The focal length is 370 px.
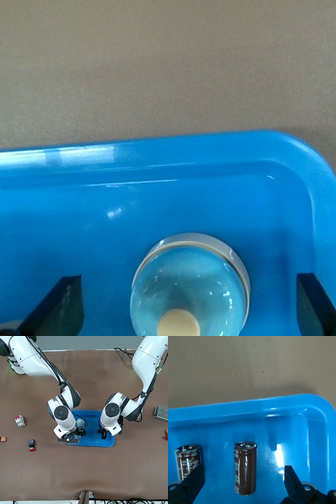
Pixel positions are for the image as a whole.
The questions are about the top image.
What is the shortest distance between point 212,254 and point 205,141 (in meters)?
0.058

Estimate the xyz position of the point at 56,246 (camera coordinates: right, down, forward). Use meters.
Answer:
(-0.064, 0.046, 0.225)

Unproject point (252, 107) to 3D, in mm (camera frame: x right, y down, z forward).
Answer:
(46, -33, 191)

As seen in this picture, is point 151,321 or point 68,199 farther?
point 68,199

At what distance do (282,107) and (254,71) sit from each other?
24 millimetres

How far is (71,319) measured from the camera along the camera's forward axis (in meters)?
0.148

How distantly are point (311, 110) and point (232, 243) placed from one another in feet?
0.274

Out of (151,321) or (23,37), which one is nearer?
(151,321)

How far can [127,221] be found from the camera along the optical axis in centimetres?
21.3

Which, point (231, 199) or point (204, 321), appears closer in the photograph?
point (204, 321)

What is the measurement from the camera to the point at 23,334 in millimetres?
122

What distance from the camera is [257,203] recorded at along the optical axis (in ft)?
0.637

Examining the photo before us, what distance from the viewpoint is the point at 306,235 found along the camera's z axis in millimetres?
171

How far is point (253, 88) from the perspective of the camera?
0.190m

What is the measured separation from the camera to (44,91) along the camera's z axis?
0.714ft

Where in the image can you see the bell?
[189,300]

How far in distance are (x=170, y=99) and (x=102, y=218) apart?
7.9 cm

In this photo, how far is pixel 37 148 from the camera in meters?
0.186
